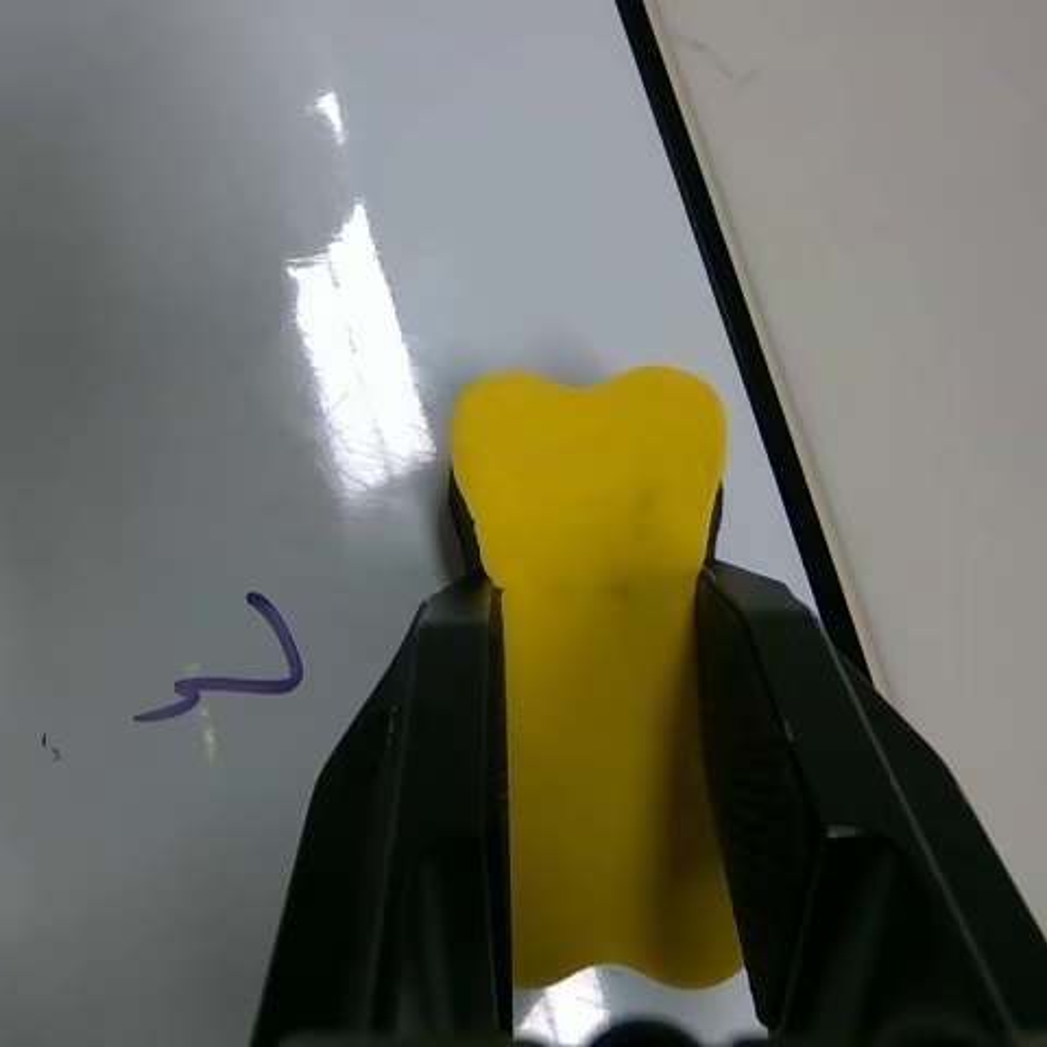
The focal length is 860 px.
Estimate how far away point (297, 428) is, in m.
0.115
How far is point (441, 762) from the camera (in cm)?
6.6
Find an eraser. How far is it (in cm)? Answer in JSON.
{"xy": [596, 655], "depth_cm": 9.3}
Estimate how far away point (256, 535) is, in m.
0.112
